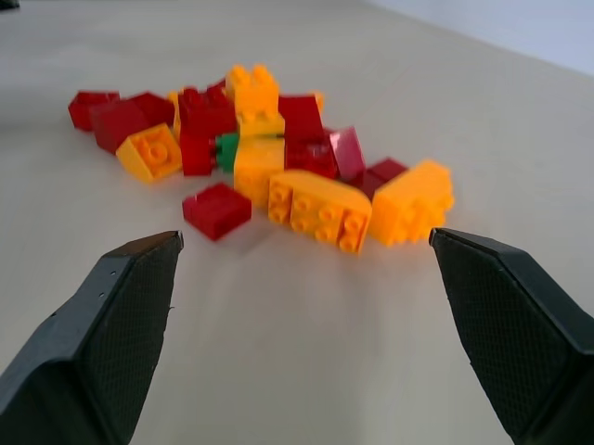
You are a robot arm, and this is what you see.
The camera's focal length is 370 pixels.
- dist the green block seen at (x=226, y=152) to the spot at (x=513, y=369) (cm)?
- 20.2 cm.
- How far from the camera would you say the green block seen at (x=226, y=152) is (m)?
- 0.237 m.
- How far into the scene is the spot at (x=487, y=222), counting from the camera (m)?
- 0.229 m.
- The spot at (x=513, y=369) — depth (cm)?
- 6.8 cm.
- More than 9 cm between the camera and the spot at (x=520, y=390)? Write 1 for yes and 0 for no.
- 0
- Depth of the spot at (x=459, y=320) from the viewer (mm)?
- 88 mm.
